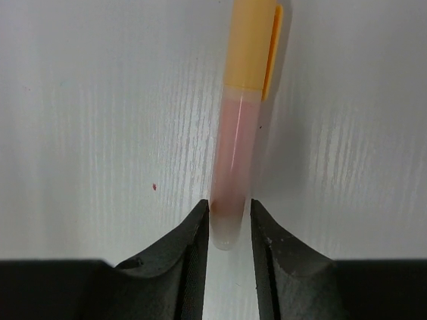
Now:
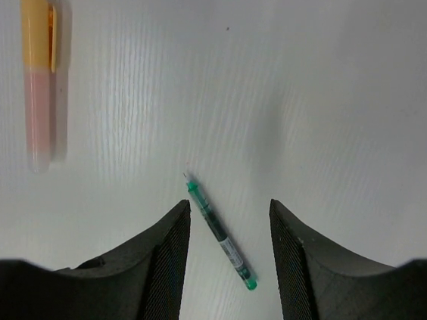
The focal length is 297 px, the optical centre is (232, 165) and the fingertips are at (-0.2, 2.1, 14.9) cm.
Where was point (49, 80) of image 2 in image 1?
[259, 112]
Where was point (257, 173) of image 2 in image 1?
out of view
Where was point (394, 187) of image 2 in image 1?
out of view
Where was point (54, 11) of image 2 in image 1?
[282, 11]
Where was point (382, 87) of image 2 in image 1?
out of view
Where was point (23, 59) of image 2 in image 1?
[225, 81]
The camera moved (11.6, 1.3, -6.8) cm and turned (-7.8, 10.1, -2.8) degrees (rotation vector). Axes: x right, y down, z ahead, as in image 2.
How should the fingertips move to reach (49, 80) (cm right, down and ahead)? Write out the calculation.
Same point in image 1: (259, 112)
Lens distortion: small
Without the rotation = (259, 112) rotated by (7.8, -10.1, 2.8) degrees = (210, 69)
Disparity in x = 210 - 49 = 161 px
Pixels from centre = 210 - 232 = -22 px
Depth = (focal length · move right - pixels from centre · move ahead) / disparity = (297 · 11.6 - (-22) · (-6.8)) / 161 = (3445.2 - 149.6) / 161 = 3295.6 / 161 = 20.5 cm
Right of the camera ≈ -12.8 cm
Down from the camera ≈ -6.0 cm
From the fingertips = (right, down, depth) - fingertips = (-12.8, -6.0, 20.5) - (-0.2, 2.1, 14.9) = (-12.6, -8.1, 5.6) cm
Between the fingers? no
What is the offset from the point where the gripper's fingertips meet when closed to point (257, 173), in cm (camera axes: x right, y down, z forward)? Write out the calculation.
Same point in image 1: out of view, so can't triangulate
Depth ≈ 23.1 cm
Right of the camera = (x - centre x) · depth / focal length = (257 - 232) · 23.1 / 297 = 1.9 cm
Down from the camera = (y - centre y) · depth / focal length = (173 - 165) · 23.1 / 297 = 0.6 cm
From the fingertips = (right, down, depth) - fingertips = (1.9, 0.6, 23.1) - (-0.2, 2.1, 14.9) = (2.1, -1.5, 8.2) cm
Between the fingers? no
